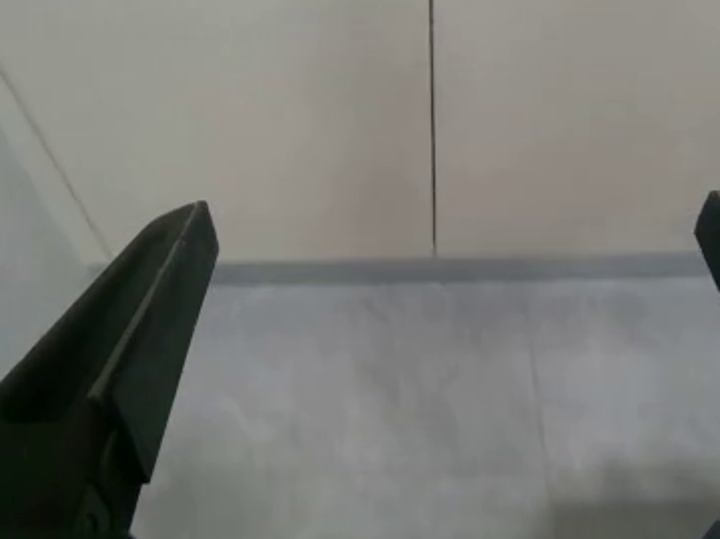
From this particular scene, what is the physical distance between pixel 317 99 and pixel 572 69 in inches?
9.03

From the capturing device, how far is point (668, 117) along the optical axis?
59.7cm

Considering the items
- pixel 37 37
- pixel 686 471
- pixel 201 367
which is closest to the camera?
pixel 37 37

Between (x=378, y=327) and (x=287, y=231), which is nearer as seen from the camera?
(x=287, y=231)

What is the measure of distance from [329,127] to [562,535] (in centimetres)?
47.9

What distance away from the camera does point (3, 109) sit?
625mm

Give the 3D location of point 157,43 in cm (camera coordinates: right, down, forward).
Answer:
(-16.9, -19.1, 55.8)

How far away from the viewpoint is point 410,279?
889 mm

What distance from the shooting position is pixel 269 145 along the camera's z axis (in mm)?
641

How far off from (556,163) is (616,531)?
0.39 m

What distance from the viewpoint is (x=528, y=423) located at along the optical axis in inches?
29.68

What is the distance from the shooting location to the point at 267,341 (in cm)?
85.5

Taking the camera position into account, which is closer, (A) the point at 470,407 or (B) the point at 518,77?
(B) the point at 518,77

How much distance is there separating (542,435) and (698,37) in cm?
45.2

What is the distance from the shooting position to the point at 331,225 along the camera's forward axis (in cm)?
73.1

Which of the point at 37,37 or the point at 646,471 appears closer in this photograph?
the point at 37,37

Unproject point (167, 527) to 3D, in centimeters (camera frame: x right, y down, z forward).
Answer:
(-20.2, 27.3, 71.6)

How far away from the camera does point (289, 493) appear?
2.384ft

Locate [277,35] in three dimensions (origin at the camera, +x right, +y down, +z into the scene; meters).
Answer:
(-0.068, -0.196, 0.545)

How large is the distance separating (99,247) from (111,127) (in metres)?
0.19

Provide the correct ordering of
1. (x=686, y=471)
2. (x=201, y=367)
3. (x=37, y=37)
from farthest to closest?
(x=201, y=367), (x=686, y=471), (x=37, y=37)

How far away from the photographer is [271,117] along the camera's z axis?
613 millimetres

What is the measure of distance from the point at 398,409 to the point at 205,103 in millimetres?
408
